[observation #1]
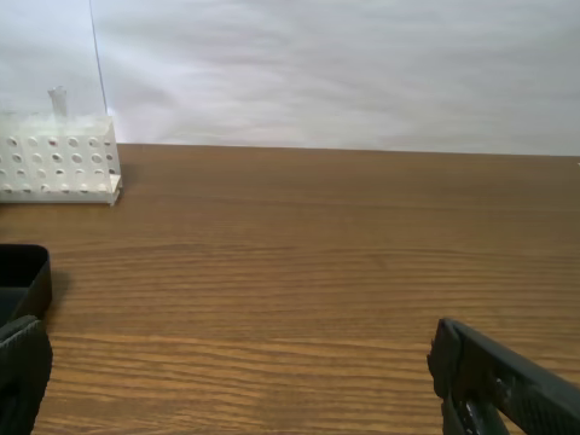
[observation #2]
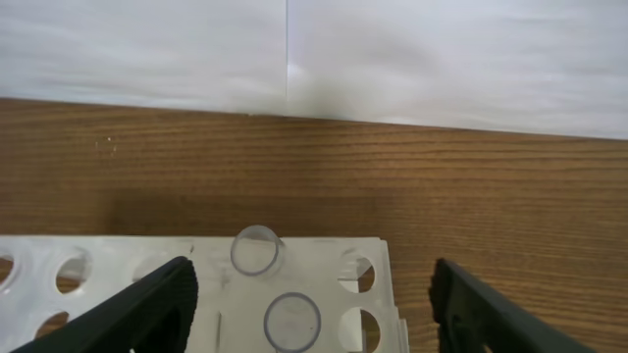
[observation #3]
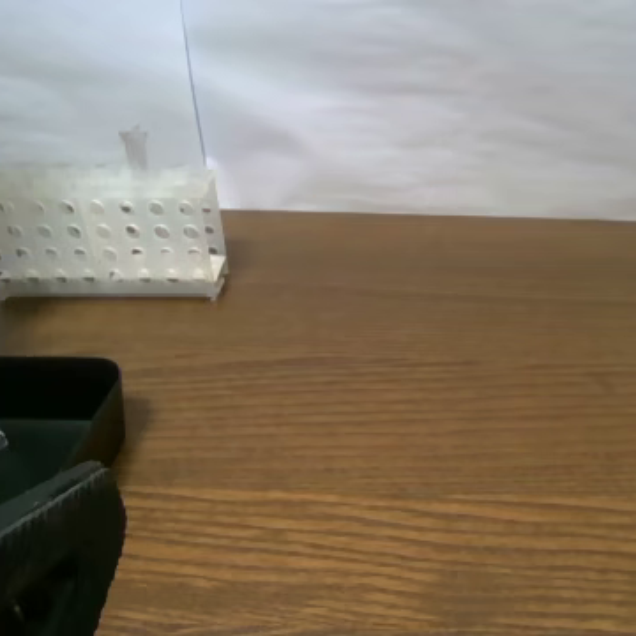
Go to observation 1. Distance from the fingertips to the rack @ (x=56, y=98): forty-two centimetres.
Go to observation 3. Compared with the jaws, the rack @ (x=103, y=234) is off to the left.
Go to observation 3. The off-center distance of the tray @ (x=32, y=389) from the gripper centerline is twenty-three centimetres left.
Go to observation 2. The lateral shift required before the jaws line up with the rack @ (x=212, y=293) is four centimetres left.
